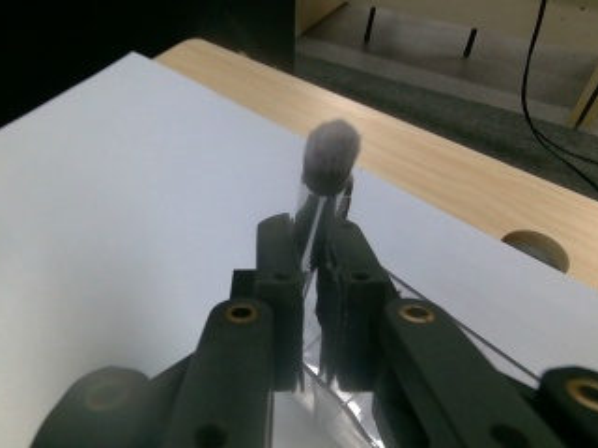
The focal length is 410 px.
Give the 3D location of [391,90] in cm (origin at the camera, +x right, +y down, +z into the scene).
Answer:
(34.9, -51.0, 157.3)

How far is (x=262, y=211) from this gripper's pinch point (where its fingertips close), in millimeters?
246

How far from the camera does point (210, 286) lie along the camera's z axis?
12.37 inches

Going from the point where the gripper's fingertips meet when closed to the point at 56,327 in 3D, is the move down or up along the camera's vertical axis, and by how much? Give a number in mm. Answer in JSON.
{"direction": "down", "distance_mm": 74}

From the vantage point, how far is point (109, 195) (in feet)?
1.262

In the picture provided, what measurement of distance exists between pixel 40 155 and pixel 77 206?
0.358ft

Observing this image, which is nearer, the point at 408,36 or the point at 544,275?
the point at 544,275

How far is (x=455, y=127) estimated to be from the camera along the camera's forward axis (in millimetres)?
1419

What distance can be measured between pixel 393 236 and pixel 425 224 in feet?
0.092

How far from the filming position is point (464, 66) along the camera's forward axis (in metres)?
1.620

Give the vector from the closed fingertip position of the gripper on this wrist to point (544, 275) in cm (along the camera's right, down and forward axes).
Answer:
(17.4, 3.0, 18.8)

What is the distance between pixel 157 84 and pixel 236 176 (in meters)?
0.207

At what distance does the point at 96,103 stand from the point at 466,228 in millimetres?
441

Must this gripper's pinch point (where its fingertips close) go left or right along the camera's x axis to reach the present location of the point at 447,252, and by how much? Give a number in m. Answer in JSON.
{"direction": "right", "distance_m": 0.112}

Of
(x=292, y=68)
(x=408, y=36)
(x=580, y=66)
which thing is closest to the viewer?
(x=292, y=68)

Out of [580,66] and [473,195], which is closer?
[473,195]

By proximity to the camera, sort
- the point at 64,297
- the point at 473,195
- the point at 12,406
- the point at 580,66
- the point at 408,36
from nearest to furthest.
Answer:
the point at 12,406 < the point at 64,297 < the point at 473,195 < the point at 580,66 < the point at 408,36

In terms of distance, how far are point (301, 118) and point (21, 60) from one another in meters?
0.598

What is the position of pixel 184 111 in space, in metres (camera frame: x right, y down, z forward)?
(-0.132, -0.130, 0.457)

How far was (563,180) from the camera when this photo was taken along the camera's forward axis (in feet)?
4.085

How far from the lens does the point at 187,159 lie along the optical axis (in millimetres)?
407

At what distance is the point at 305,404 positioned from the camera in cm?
25.4

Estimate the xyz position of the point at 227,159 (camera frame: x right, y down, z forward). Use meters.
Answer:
(-0.072, -0.065, 0.402)

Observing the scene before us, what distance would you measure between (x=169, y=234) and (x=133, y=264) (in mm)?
39

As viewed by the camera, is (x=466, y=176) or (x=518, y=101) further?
(x=518, y=101)

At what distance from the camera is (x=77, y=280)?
0.325 m

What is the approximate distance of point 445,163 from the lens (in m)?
0.407
